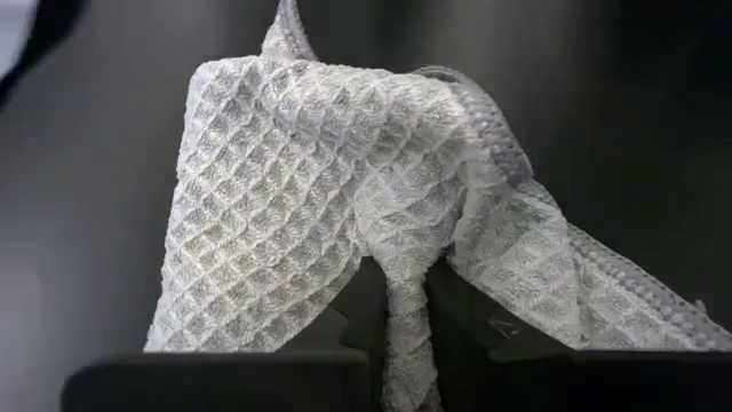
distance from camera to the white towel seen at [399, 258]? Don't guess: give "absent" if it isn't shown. about 85 millimetres
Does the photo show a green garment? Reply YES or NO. NO
